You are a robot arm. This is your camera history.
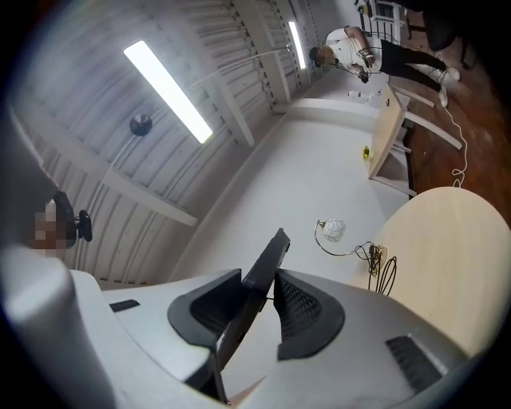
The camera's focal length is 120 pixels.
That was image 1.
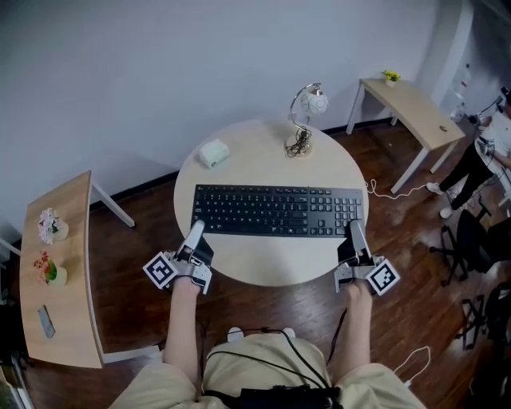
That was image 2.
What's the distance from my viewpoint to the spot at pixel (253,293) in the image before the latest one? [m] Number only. 0.074
